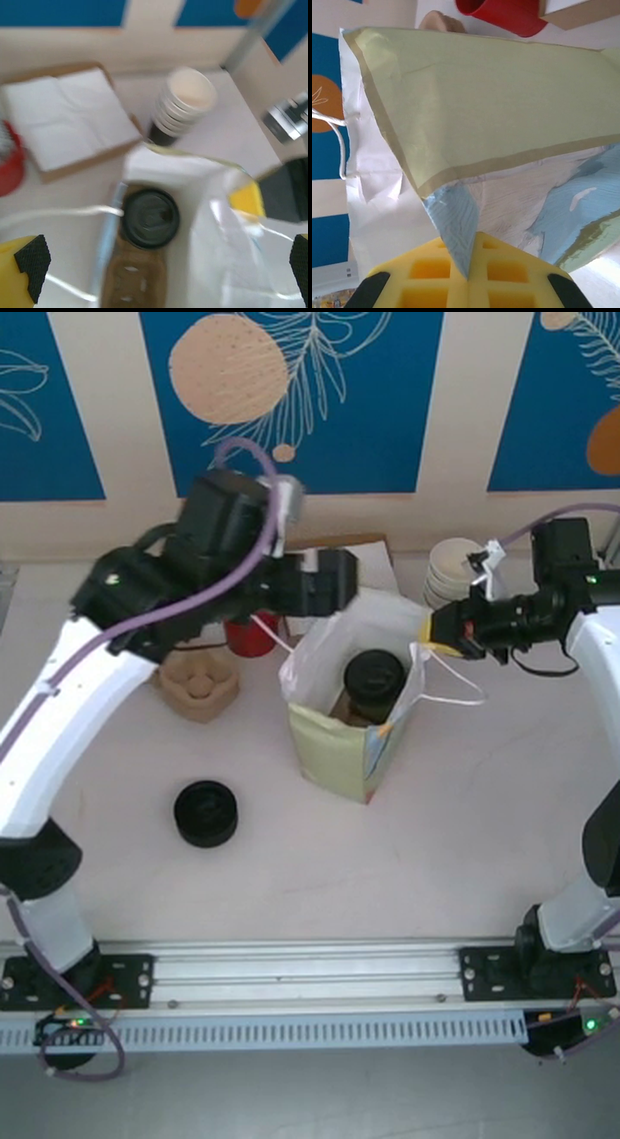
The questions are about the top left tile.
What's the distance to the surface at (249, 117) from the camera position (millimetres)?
727 millimetres
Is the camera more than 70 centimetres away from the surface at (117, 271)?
no
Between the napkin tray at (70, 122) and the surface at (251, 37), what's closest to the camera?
the napkin tray at (70, 122)
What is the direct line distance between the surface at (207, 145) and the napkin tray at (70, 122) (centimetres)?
32.7 centimetres
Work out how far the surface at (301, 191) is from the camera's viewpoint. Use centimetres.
23.6 centimetres
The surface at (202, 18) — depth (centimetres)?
60.9 centimetres
